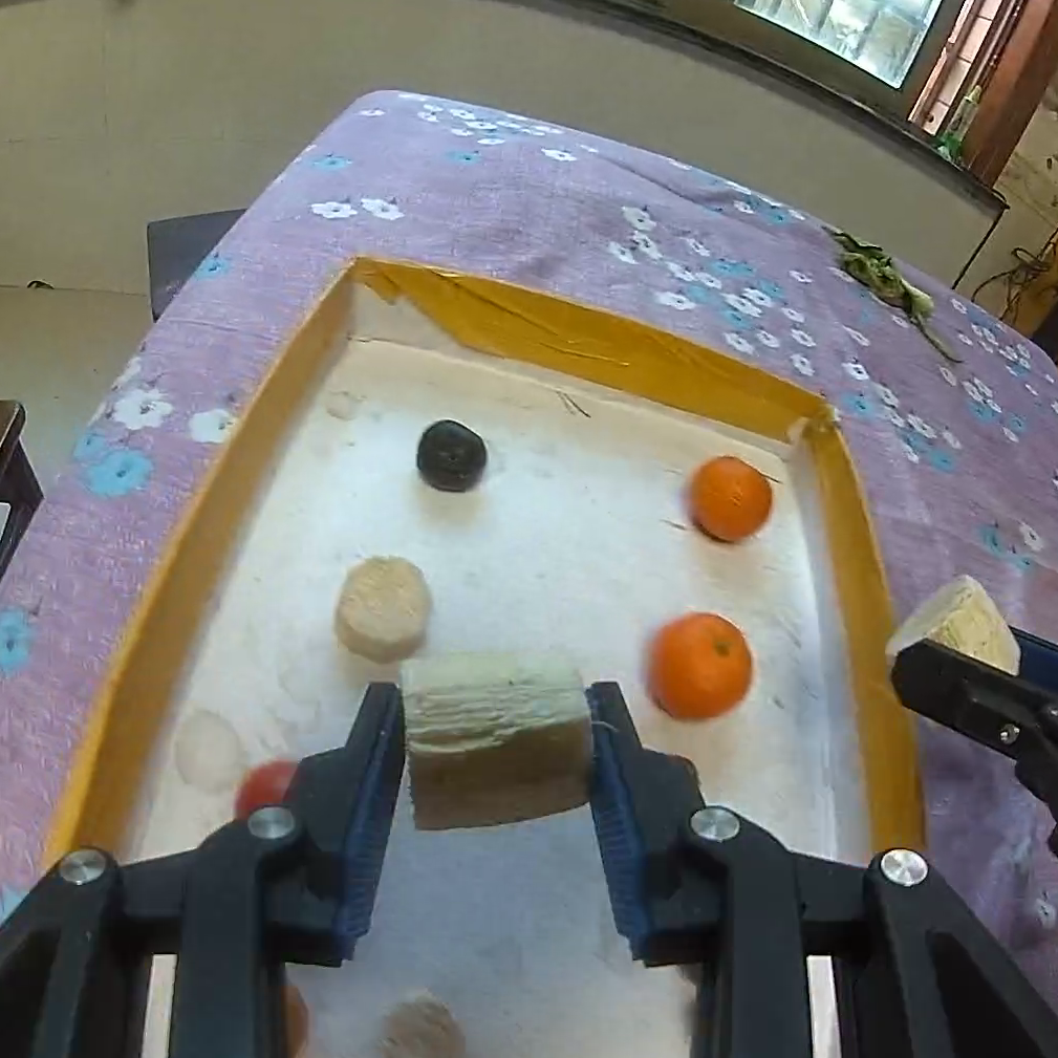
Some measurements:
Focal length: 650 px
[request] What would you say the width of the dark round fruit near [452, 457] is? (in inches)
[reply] About 1.0 in
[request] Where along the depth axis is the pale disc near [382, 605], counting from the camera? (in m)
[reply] About 0.188 m
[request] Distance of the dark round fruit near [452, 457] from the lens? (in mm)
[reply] About 228 mm
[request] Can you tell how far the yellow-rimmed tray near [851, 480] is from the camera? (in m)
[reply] About 0.242 m
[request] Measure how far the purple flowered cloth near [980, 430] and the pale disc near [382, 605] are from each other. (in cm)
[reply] About 48.9 cm
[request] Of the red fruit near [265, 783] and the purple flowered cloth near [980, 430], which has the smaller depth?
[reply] The red fruit
